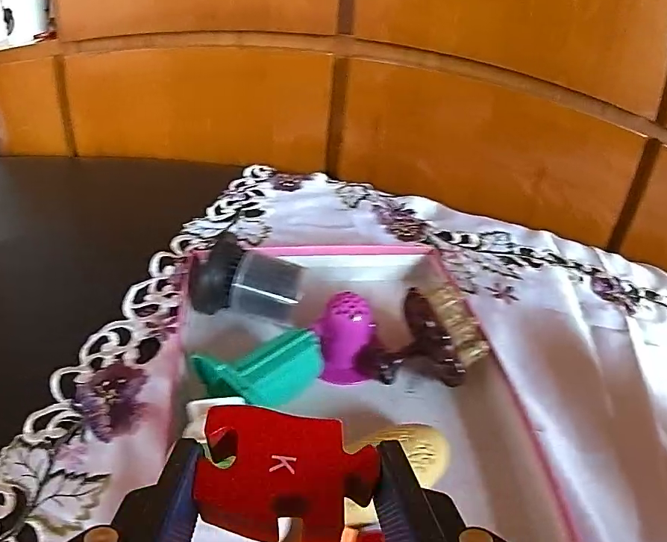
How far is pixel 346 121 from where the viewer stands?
51.9 centimetres

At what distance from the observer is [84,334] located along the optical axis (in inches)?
11.45

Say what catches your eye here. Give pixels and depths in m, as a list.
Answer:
- brown comb (439, 334): 0.246 m
- purple stopper (349, 341): 0.270 m
- oval soap (419, 449): 0.208 m
- grey jar (248, 287): 0.285 m
- pink tray (540, 449): 0.213 m

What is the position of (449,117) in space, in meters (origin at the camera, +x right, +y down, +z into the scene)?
(0.134, -0.176, 0.493)

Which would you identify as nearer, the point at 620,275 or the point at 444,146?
the point at 620,275

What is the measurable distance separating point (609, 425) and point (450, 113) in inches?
14.28

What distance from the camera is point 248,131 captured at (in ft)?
1.782

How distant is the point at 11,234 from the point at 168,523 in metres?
0.453

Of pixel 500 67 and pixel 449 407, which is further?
pixel 500 67

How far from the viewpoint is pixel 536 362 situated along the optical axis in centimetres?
31.3

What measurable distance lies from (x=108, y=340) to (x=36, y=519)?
0.139 meters

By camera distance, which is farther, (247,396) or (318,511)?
(247,396)

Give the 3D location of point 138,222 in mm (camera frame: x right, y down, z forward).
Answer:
(-188, -51, 418)

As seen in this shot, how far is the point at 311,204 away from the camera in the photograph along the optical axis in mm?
459

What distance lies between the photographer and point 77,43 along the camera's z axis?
50.0 centimetres

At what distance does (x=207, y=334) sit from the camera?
0.293 m

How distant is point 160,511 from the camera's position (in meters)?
0.077

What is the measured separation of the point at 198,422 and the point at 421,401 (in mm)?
136
